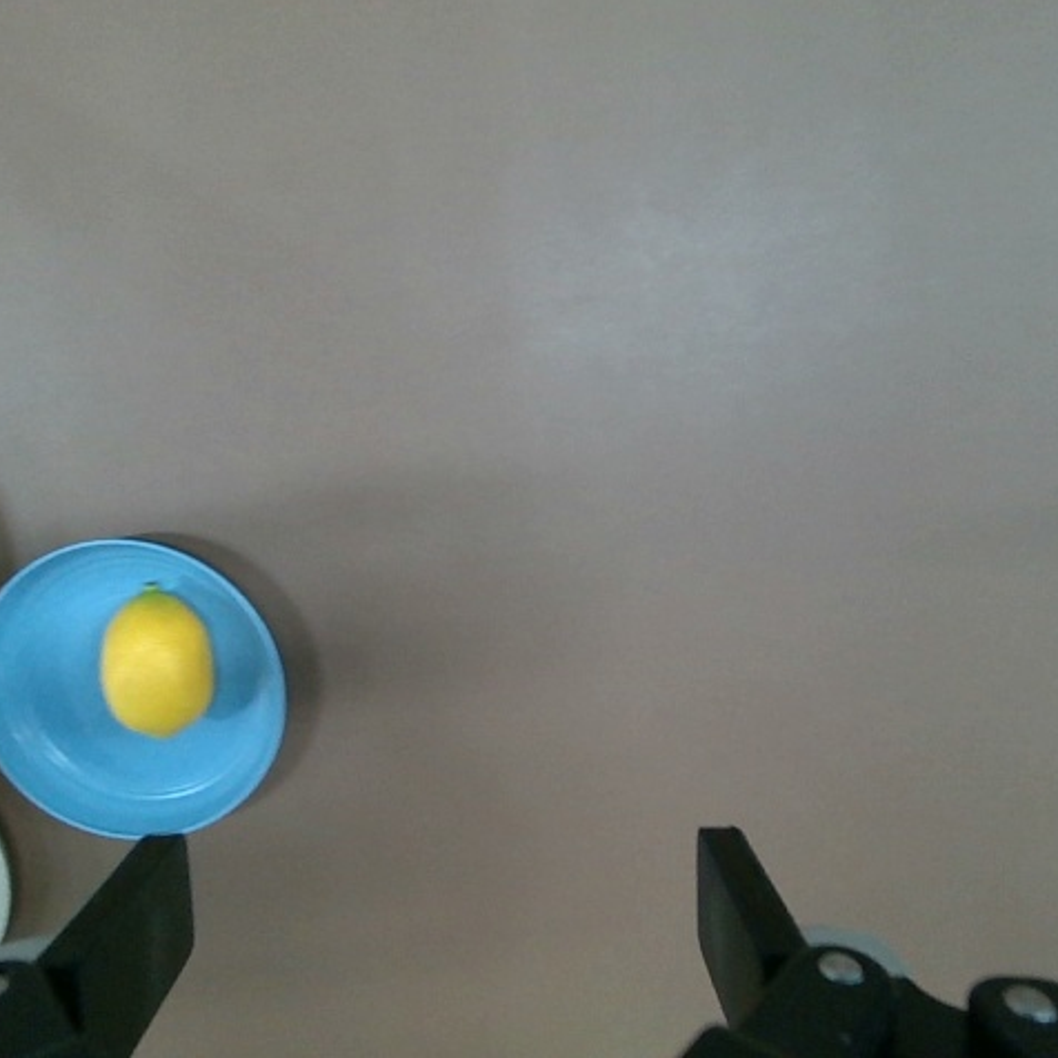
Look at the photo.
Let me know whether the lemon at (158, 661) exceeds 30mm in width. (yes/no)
yes
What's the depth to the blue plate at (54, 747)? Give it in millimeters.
548mm
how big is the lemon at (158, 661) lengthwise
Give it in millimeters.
87mm
